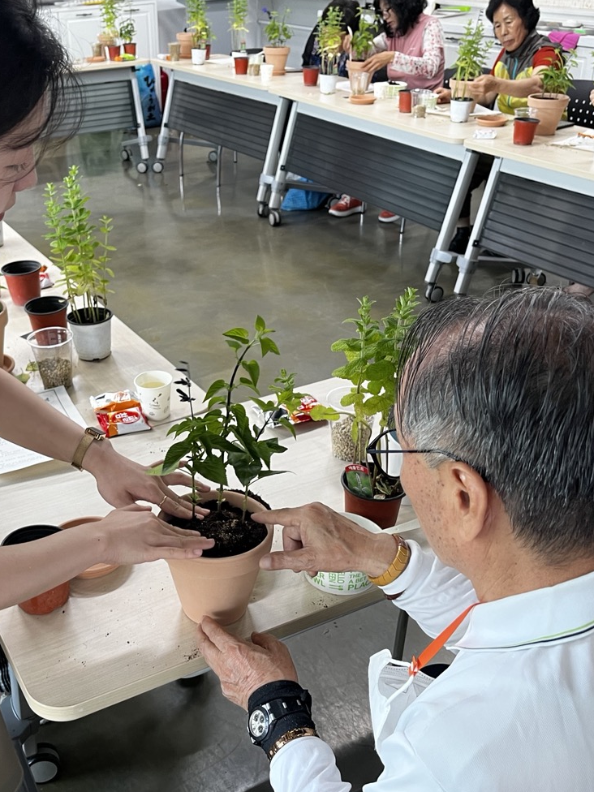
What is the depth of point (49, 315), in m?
2.19
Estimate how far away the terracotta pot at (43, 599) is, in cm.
129.7
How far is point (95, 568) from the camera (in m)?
1.37
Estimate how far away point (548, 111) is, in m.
4.02
